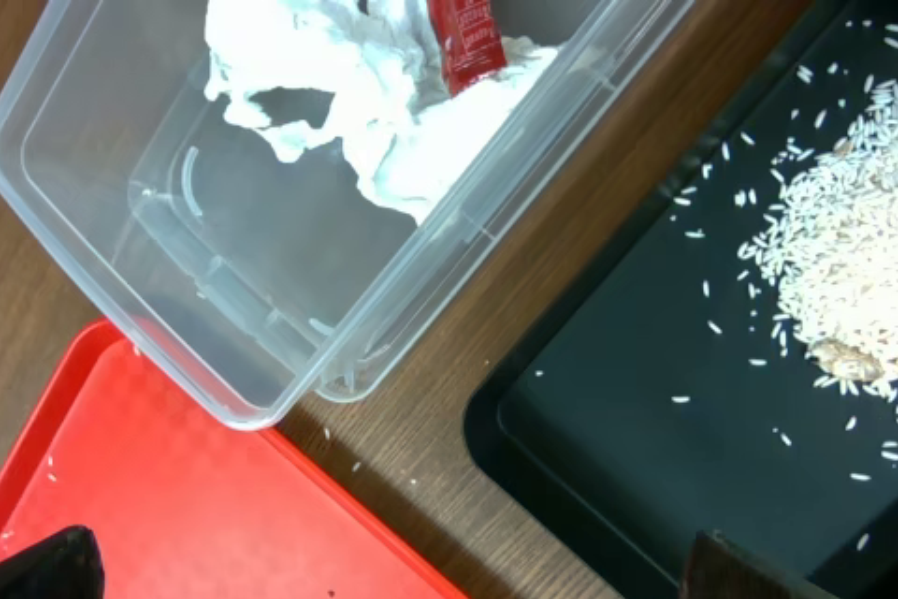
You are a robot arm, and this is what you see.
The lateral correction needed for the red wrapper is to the right.
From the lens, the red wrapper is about twenty-five centimetres away.
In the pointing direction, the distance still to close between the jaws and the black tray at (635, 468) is sixteen centimetres.
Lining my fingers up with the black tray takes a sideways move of eleven centimetres to the right.
